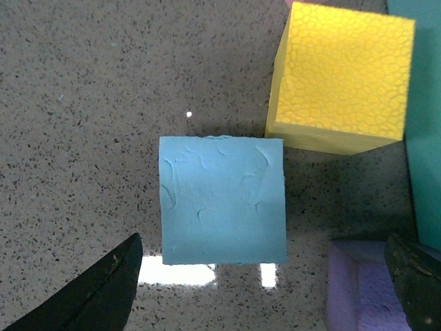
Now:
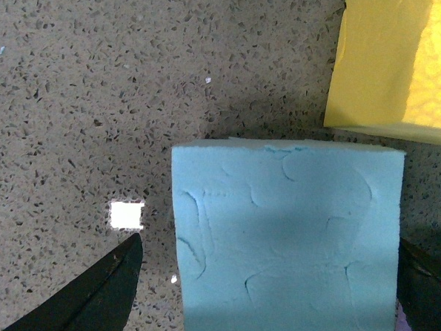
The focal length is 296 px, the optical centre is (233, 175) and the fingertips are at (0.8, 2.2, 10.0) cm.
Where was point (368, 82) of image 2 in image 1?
[272, 107]
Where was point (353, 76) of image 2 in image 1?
[271, 106]
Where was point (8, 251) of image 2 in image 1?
[46, 229]
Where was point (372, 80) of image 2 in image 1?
[273, 106]
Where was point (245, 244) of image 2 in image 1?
[197, 190]
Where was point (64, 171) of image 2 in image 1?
[91, 173]
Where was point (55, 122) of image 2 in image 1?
[89, 140]
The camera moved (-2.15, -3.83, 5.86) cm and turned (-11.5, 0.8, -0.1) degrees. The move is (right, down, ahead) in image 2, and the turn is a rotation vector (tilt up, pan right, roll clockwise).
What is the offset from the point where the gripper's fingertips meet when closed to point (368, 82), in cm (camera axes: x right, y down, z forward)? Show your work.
Same point in image 1: (272, 107)
Lens distortion: small
Corrected for the turn = (272, 107) rotated by (11.5, -0.8, 0.1) degrees = (271, 41)
Shift in x = 271 − 368 = -97 px
Pixels from centre = 271 − 233 = 38 px
Depth = (focal length × move right − pixels from centre × move ahead) ÷ shift = (296 × (-2.15) − 38 × 5.86) ÷ (-97) = (-636.4 − 222.68) ÷ (-97) = -859.08 ÷ (-97) = 8.9 cm
Right of the camera = (x − centre x) × depth ÷ focal length = (368 − 233) × 8.9 ÷ 296 = 4.1 cm
Down from the camera = (y − centre y) × depth ÷ focal length = (82 − 175) × 8.9 ÷ 296 = -2.8 cm
Offset = (right, down, depth) − fingertips = (4.1, -2.8, 8.9) − (0.8, 2.2, 10.0) = (3.3, -5.0, -1.1) cm
If I closed now, would that point be between the fingertips? no
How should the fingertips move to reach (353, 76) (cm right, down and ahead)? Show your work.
Same point in image 1: (271, 106)
Lens distortion: small
Corrected for the turn = (271, 106) rotated by (11.5, -0.8, 0.1) degrees = (270, 40)
Shift in x = 270 − 353 = -83 px
Pixels from centre = 270 − 233 = 37 px
Depth = (focal length × move right − pixels from centre × move ahead) ÷ shift = (296 × (-2.15) − 37 × 5.86) ÷ (-83) = (-636.4 − 216.82) ÷ (-83) = -853.22 ÷ (-83) = 10.3 cm
Right of the camera = (x − centre x) × depth ÷ focal length = (353 − 233) × 10.3 ÷ 296 = 4.2 cm
Down from the camera = (y − centre y) × depth ÷ focal length = (76 − 175) × 10.3 ÷ 296 = -3.4 cm
Offset = (right, down, depth) − fingertips = (4.2, -3.4, 10.3) − (0.8, 2.2, 10.0) = (3.4, -5.6, 0.3) cm
If I closed now, would that point be between the fingertips? no
